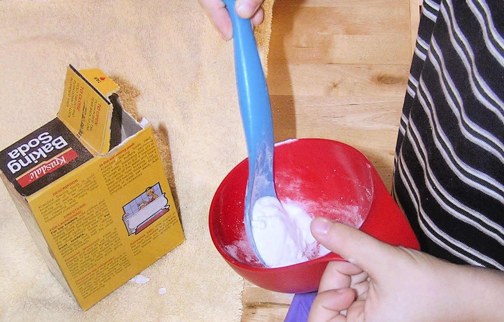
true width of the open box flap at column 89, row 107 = 3.8 cm
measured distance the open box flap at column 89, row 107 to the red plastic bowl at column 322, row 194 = 18.1 cm
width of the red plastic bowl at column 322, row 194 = 12.9 cm
